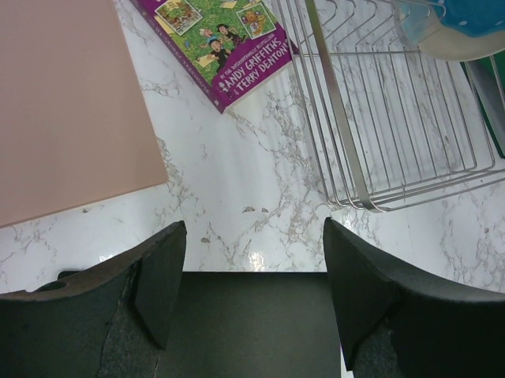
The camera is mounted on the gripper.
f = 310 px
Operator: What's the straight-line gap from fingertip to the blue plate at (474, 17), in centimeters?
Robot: Around 44.7 centimeters, I'd say.
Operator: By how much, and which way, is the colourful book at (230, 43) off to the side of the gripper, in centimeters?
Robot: Maybe 2.9 centimeters left.
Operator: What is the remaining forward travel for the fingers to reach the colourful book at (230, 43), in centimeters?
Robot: 28.6 centimeters more.
